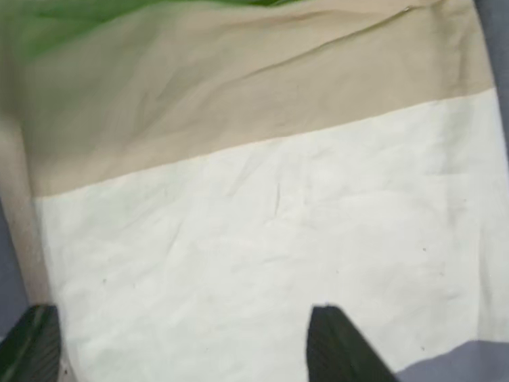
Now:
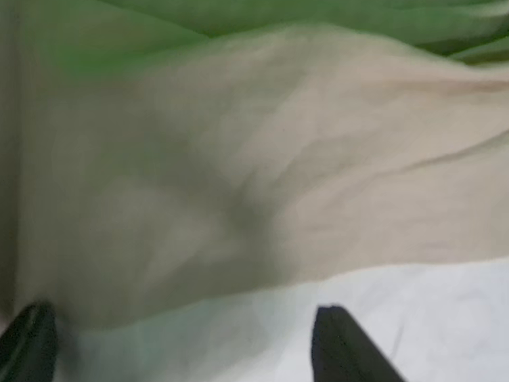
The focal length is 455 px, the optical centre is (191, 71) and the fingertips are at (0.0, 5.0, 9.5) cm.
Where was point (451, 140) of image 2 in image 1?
[274, 54]
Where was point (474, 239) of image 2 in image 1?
[312, 115]
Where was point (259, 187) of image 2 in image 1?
[151, 101]
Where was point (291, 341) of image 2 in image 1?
[195, 195]
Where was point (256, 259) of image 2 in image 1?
[159, 145]
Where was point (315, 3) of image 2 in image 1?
out of view
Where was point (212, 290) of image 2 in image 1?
[136, 167]
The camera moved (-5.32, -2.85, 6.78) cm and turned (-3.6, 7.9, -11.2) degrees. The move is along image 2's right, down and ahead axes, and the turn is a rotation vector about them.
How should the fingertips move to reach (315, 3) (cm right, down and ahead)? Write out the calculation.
Same point in image 1: out of view, so can't triangulate
Depth by eye ≈ 11.9 cm
Right of the camera = (x − centre x) × depth ÷ focal length = (315 − 191) × 11.9 ÷ 455 = 3.2 cm
Down from the camera = (y − centre y) × depth ÷ focal length = (3 − 71) × 11.9 ÷ 455 = -1.8 cm
From the fingertips = (right, down, depth) − fingertips = (3.2, -1.8, 11.9) − (0.0, 5.0, 9.5) = (3.2, -6.8, 2.4) cm
Would closing now pinch that exact spot? no
